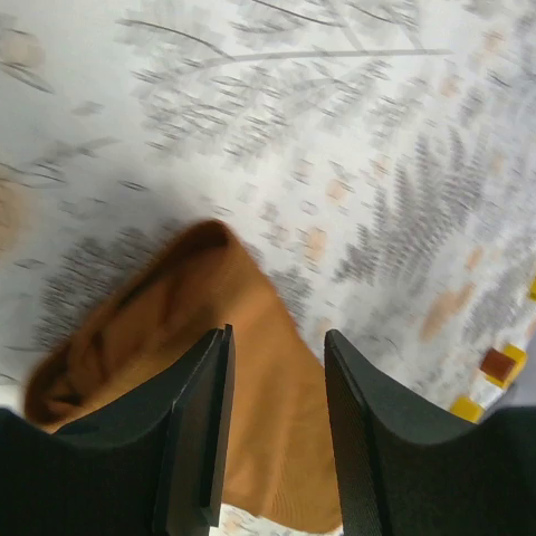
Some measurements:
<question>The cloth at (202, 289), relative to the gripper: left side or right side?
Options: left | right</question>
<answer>left</answer>
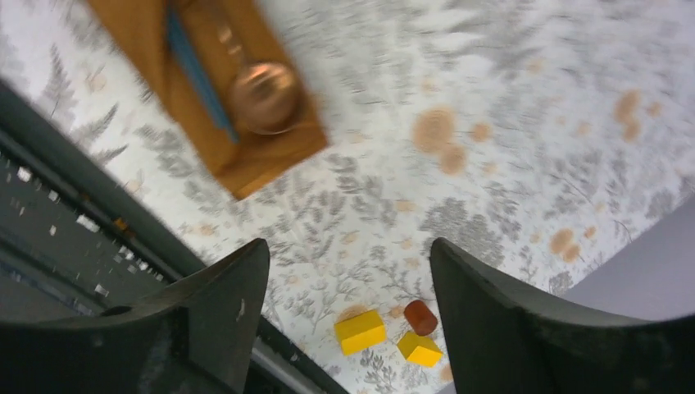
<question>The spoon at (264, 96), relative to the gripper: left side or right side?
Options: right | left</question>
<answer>left</answer>
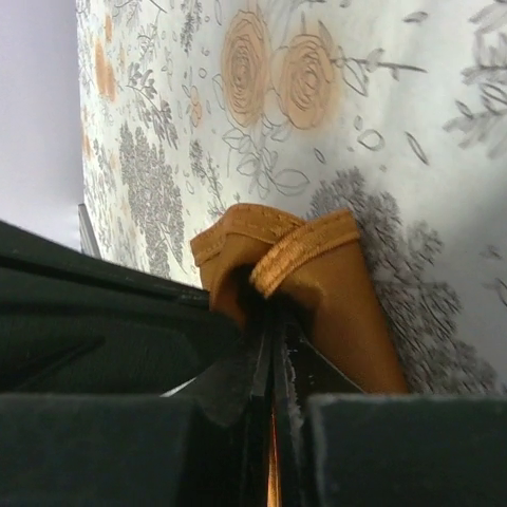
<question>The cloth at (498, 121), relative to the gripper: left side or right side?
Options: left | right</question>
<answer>right</answer>
